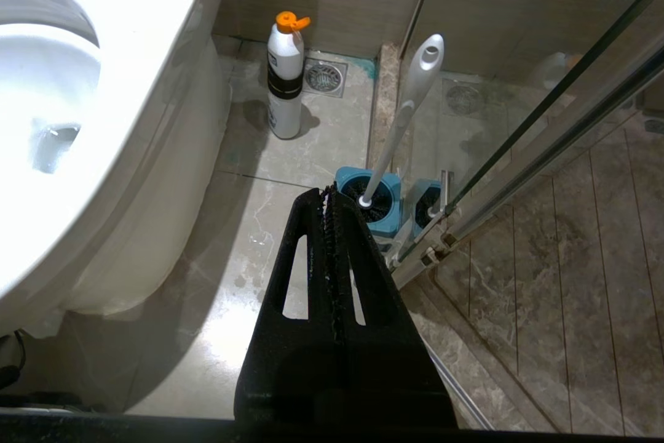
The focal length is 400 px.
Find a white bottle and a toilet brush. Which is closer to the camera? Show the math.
White bottle: pixel (286, 43), depth ≈ 62.8 cm
Toilet brush: pixel (371, 186), depth ≈ 55.4 cm
Comparison: 55.4 < 62.8
Answer: toilet brush
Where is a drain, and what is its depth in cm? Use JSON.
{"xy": [324, 77], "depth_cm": 90.7}
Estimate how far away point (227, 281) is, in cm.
72.3
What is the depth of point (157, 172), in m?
0.56
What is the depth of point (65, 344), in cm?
67.8
